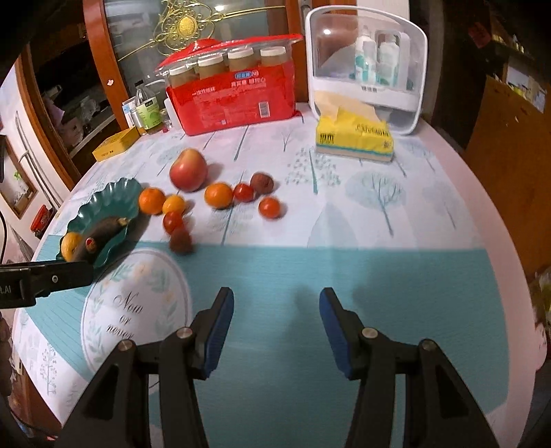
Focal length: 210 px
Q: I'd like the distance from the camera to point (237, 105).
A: 40.2 centimeters or so.
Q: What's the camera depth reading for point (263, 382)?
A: Its depth is about 15.6 centimeters.
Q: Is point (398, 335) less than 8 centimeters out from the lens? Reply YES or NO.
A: NO
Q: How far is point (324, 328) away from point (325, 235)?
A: It's about 10.8 centimeters.
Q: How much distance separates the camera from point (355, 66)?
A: I'd estimate 30.7 centimeters.
